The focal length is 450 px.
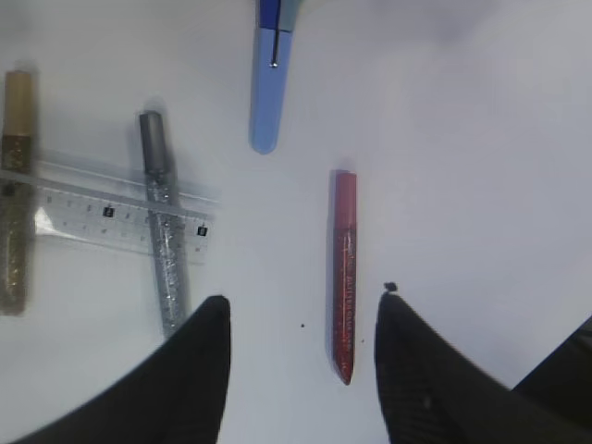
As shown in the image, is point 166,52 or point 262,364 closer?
point 166,52

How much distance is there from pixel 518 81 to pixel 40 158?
0.28 m

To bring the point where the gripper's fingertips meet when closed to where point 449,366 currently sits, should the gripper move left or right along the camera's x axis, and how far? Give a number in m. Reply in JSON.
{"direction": "right", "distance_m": 0.025}

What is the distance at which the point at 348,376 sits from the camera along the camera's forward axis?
0.926 ft

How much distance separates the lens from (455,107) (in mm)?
283

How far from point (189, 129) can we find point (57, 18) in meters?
0.09

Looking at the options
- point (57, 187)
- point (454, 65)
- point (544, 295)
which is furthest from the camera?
point (544, 295)

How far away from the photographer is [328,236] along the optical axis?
11.06 inches

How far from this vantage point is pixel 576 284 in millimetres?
313

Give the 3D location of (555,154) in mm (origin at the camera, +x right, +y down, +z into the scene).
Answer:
(168, -35, 297)

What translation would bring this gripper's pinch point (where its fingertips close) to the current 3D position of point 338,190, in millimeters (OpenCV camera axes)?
(22, -42, 150)

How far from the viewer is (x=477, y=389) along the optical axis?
7.6cm

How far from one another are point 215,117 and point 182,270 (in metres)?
0.09

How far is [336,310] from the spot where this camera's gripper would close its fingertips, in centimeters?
16.5

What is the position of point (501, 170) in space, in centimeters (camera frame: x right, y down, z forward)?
(13.1, -2.3, 29.3)

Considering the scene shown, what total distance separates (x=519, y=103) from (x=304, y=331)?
7.77 inches

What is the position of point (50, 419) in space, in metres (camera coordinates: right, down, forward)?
(-0.144, 0.124, 0.269)

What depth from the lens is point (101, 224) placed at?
0.839ft

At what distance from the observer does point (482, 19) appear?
27.9cm

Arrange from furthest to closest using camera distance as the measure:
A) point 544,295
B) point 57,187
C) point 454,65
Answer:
1. point 544,295
2. point 454,65
3. point 57,187

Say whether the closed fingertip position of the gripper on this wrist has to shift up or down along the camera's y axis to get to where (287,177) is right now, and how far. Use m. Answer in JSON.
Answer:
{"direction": "up", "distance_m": 0.050}

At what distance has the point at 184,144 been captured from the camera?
0.26 meters

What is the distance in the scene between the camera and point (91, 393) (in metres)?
0.27

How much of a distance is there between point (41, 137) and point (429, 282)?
0.24 m

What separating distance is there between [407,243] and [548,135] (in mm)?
115

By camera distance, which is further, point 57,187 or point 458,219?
point 458,219
